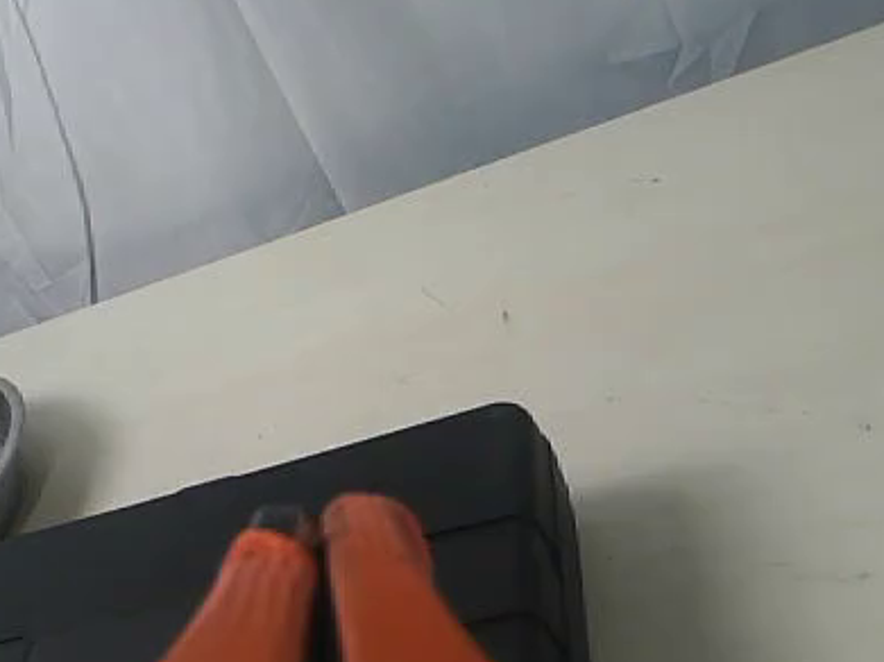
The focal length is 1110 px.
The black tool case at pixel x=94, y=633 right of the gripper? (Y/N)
N.
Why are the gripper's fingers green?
The gripper's fingers aren't green; they're orange.
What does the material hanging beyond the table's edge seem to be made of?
It looks like thin plastic sheeting or fabric.
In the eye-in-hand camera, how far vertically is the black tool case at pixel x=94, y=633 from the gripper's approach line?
Moving 17.4 centimeters down aligns it.
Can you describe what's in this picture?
Two orange gripper fingers reach over a black case on a pale tabletop, with part of a grey round object at the left edge and wrinkled pale sheeting behind the table.
